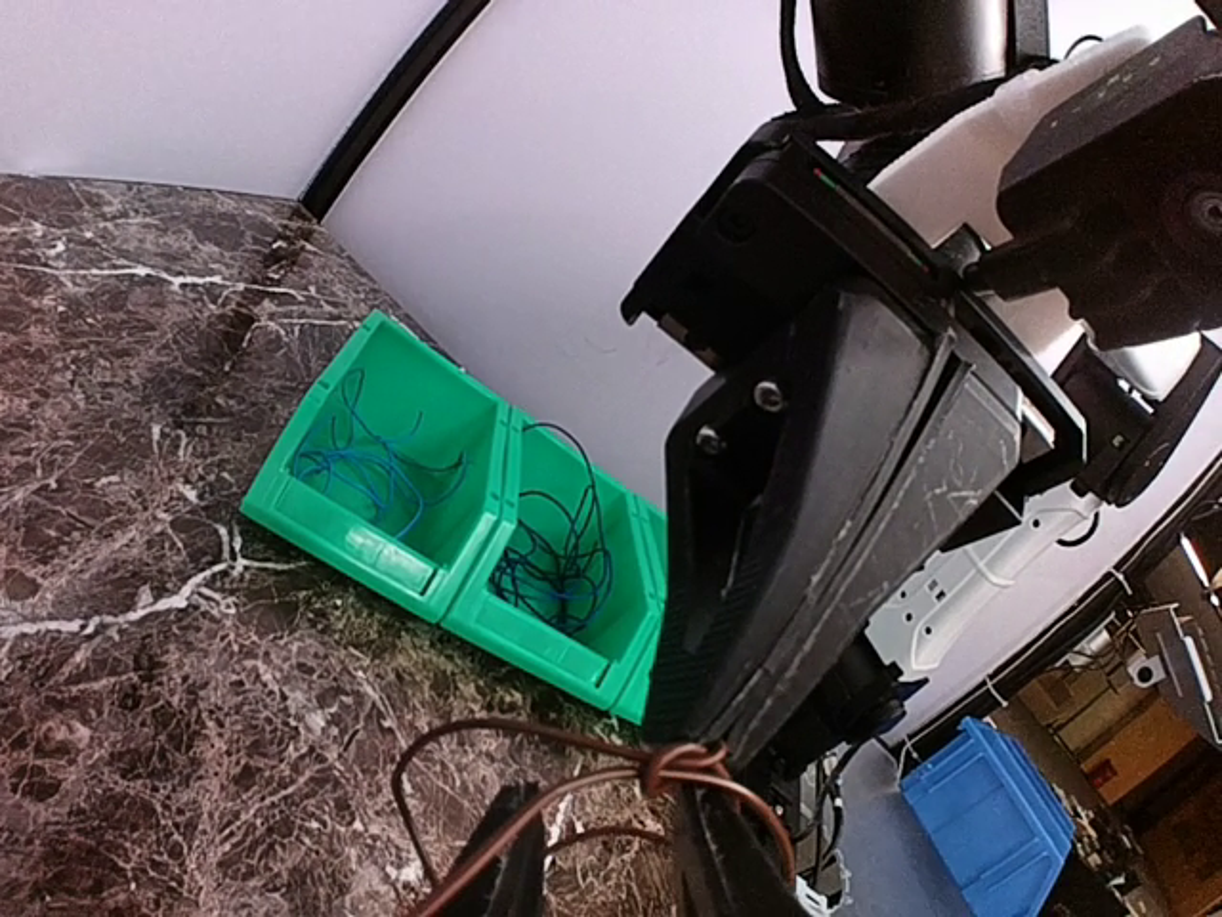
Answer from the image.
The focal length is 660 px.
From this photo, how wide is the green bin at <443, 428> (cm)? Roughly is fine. 13 centimetres
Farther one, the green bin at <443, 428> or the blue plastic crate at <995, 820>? The blue plastic crate
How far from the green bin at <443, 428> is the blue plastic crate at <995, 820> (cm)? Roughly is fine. 66 centimetres
